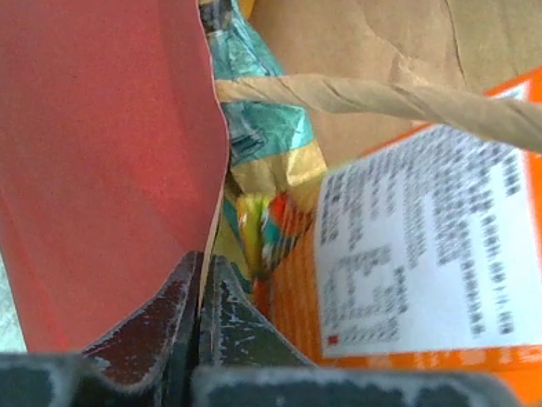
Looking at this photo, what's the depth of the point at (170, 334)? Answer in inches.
3.5 in.

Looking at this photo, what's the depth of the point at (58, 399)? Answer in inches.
1.4 in.

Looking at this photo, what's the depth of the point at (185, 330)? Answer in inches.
3.6 in.

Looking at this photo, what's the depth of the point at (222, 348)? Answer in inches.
3.3 in.

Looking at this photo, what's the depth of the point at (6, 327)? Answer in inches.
13.1 in.

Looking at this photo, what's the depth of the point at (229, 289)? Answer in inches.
4.4 in.

